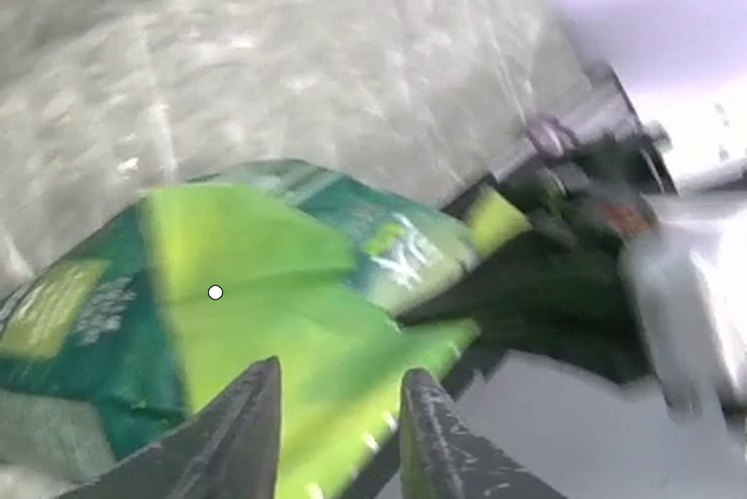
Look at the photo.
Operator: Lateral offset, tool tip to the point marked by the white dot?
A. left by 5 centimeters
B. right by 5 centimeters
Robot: A
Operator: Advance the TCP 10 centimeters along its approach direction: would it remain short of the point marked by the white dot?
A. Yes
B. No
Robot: B
